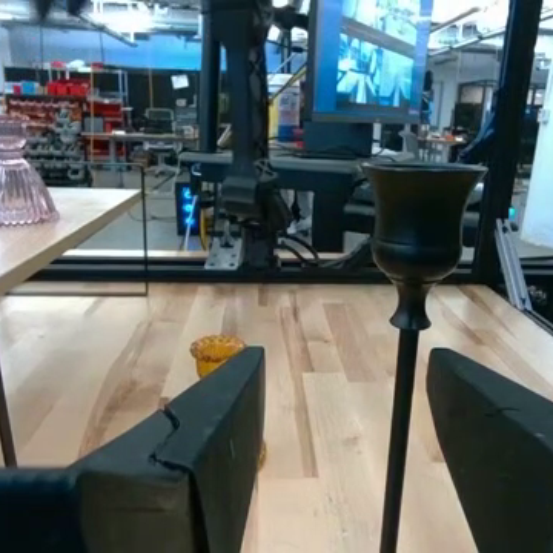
**Question:** Lateral shift needed to align the end effector with the black stemmed holder at x=424, y=191? [centimetres]
**Answer:** 2.1 cm to the right.

**Question:** What distance along the pointing axis separates the jaws from the black stemmed holder at x=424, y=191? [centimetres]
**Answer:** 3.1 cm.

